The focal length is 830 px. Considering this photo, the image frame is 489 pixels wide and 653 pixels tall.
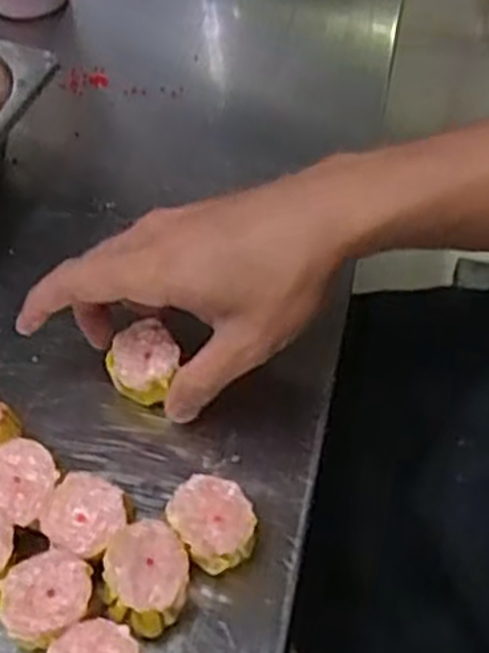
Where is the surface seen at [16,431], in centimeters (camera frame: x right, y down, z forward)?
(-11.2, 5.0, 41.6)

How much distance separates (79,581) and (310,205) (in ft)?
0.620

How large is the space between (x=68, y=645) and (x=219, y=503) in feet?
0.279

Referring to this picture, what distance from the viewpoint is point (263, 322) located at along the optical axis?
390 mm

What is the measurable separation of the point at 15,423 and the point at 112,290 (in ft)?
0.280

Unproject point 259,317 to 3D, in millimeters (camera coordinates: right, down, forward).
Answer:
(7, -5, 389)

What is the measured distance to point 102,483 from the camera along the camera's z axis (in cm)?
39.3

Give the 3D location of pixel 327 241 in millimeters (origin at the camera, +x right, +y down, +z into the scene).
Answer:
(38, -39, 381)

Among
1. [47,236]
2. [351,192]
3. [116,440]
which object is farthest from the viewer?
[47,236]

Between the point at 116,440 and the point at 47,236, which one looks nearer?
the point at 116,440

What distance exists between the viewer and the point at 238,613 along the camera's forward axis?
1.297ft

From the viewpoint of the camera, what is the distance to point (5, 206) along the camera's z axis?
1.893 ft

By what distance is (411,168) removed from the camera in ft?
1.245

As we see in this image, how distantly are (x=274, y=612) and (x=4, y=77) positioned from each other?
37.5 centimetres

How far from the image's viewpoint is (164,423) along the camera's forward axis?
447 millimetres

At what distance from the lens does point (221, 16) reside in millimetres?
2662

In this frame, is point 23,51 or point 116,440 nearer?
point 116,440

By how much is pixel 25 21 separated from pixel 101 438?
416mm

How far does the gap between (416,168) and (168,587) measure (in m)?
0.211

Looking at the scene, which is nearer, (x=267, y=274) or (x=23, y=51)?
(x=267, y=274)

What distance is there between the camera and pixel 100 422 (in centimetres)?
45.0

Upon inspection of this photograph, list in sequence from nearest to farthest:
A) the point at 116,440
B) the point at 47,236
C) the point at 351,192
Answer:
the point at 351,192 → the point at 116,440 → the point at 47,236

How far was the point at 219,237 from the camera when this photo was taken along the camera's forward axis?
38.8 cm
